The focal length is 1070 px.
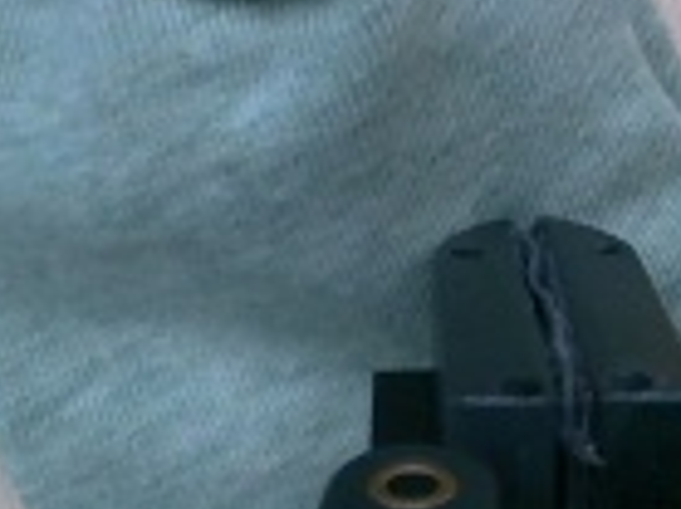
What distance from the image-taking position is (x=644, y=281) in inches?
3.07

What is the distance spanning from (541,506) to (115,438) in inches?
1.72

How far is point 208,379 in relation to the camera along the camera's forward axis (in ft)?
0.31

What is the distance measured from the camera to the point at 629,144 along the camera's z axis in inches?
3.72

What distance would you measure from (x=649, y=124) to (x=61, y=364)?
0.06m

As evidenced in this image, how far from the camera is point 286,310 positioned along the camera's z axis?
0.09 metres

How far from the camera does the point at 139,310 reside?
0.306ft

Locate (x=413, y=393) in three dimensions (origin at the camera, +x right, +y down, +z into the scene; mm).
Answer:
(5, 10, 76)

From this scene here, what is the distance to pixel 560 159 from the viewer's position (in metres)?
0.09

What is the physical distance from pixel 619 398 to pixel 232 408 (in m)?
0.04

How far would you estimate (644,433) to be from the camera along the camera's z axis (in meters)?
0.06

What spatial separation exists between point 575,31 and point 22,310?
0.05 m

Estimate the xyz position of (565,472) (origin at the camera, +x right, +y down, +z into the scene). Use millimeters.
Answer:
(14, 14, 67)

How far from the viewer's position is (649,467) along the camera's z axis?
0.07 meters
